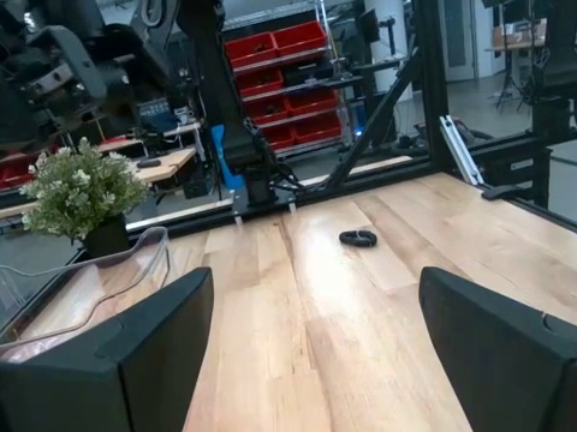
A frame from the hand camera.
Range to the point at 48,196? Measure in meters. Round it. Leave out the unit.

0.61

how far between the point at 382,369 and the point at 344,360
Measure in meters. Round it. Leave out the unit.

0.04

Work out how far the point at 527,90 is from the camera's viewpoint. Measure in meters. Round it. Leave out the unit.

0.77

